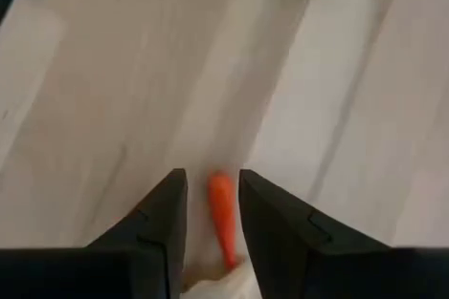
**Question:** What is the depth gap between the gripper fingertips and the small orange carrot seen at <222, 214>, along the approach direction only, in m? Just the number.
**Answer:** 0.054

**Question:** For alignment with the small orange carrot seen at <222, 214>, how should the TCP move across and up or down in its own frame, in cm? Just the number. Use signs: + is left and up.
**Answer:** [-1.2, -5.2]

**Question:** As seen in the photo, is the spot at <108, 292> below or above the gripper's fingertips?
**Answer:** below

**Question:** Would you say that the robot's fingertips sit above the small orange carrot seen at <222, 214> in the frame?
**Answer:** yes

